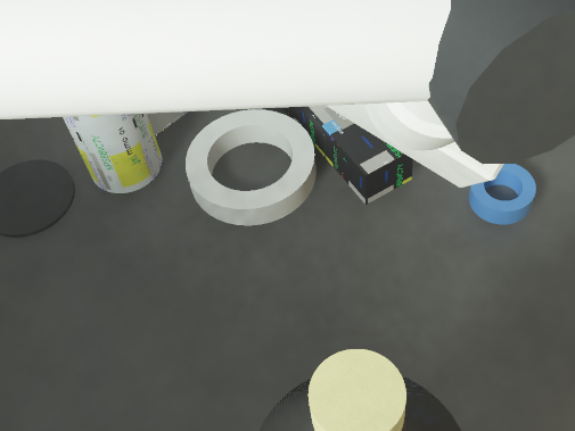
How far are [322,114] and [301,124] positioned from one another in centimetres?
4.5

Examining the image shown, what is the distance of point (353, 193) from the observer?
66.3 centimetres

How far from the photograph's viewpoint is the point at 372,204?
65.5 centimetres

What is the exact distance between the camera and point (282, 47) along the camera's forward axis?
237 millimetres

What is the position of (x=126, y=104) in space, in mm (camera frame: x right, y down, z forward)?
(-53, -37, 249)

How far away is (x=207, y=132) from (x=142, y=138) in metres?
0.07

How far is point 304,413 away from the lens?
26.1 centimetres

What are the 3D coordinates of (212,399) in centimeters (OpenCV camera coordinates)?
(-5.6, 13.8, 56.3)

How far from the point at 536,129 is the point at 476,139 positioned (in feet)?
0.08

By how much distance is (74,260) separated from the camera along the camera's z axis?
2.127 feet

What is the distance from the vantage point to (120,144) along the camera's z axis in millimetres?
632

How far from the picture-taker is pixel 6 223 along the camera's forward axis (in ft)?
2.21

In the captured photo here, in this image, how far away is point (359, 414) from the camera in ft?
0.74

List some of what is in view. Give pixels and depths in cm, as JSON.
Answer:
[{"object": "coaster", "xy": [26, 198], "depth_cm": 68.8}]
